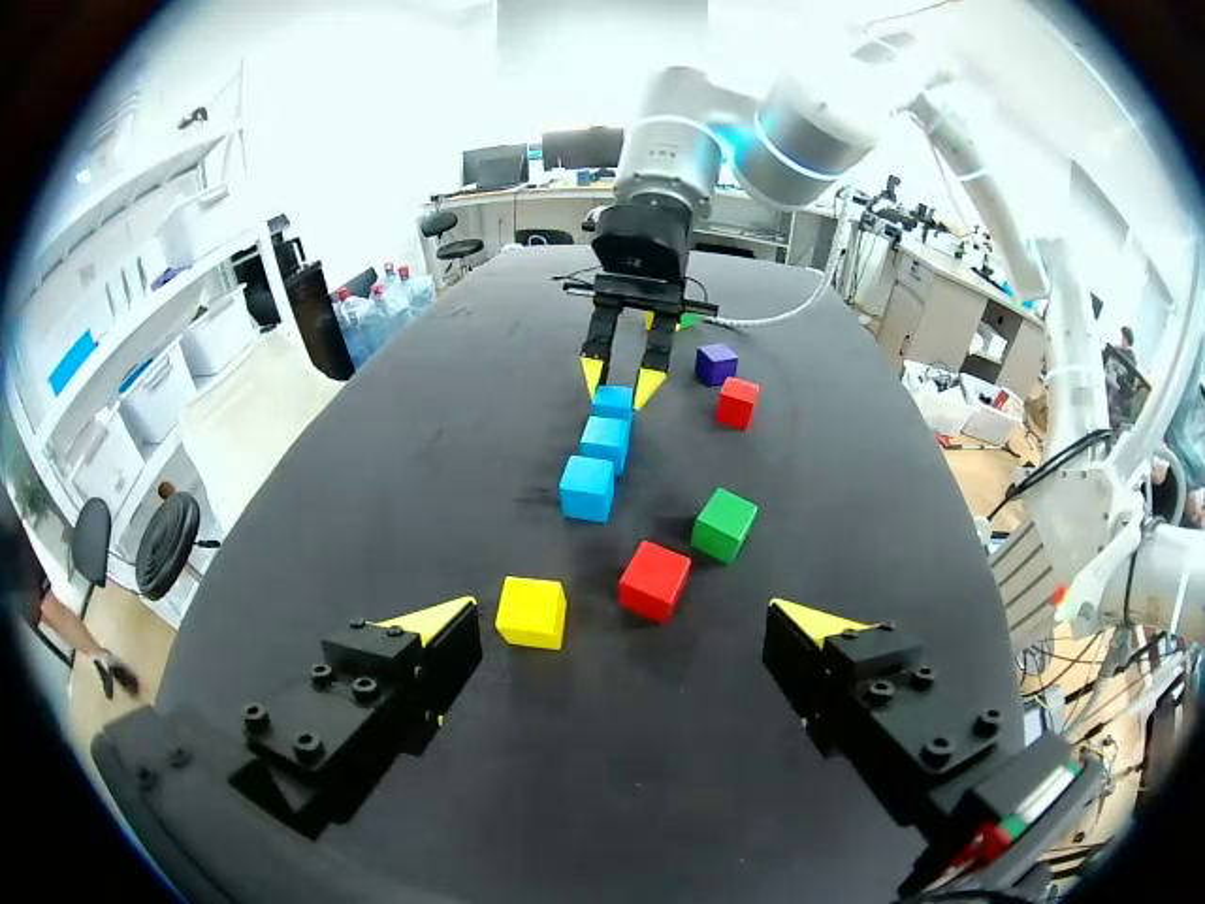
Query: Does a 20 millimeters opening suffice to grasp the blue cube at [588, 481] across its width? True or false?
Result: false
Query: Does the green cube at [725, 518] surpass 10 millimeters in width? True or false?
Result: true
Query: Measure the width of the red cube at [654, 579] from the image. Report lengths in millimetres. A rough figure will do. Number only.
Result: 31
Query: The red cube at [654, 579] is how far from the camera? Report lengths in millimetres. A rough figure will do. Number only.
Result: 204
